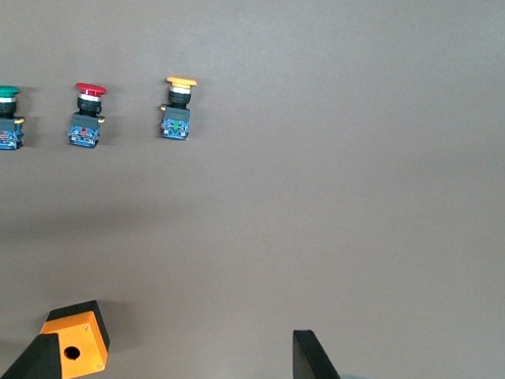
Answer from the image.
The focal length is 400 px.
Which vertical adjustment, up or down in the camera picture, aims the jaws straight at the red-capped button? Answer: up
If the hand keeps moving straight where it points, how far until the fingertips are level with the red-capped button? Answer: 34.3 cm
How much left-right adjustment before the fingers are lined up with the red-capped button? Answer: left 12.2 cm
